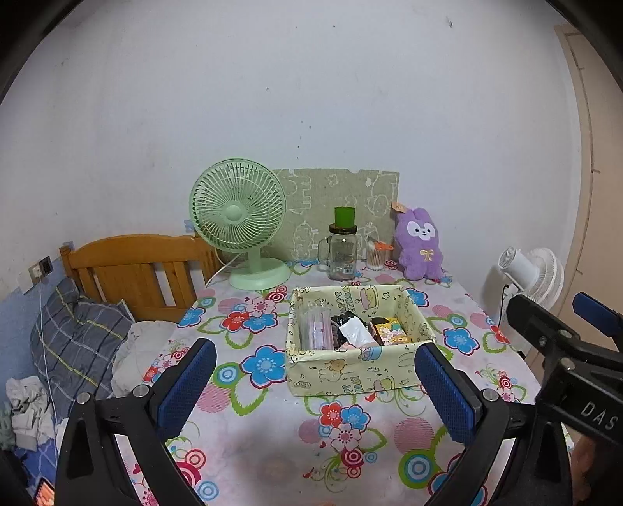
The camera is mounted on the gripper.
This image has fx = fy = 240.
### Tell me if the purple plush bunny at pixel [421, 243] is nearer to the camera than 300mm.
No

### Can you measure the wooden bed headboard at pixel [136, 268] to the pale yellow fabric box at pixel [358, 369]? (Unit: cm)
87.8cm

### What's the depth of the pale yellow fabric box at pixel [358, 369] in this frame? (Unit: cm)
28.3cm

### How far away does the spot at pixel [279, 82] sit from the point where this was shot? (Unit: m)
0.522m

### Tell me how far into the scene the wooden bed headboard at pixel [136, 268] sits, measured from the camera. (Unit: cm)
73.7cm

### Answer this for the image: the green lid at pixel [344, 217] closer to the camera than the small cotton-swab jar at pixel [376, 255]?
Yes

